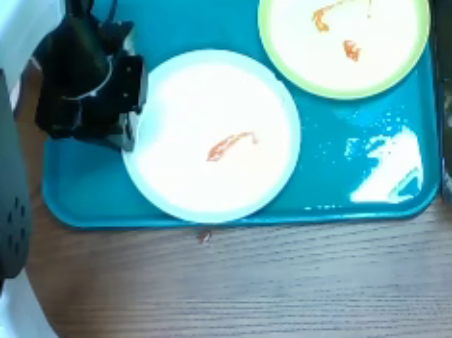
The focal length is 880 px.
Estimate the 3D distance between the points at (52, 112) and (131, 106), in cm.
7.9
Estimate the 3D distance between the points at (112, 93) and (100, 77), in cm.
2.5
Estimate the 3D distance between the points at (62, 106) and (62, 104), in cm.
0.2
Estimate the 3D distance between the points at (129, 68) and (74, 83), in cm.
6.8
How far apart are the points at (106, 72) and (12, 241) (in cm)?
29.6
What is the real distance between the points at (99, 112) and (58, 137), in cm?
5.3
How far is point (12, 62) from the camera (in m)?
0.58
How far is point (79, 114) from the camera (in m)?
0.80
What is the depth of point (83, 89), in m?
0.78
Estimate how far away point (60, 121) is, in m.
0.80
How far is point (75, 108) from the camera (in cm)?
79.7
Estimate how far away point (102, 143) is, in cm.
84.1
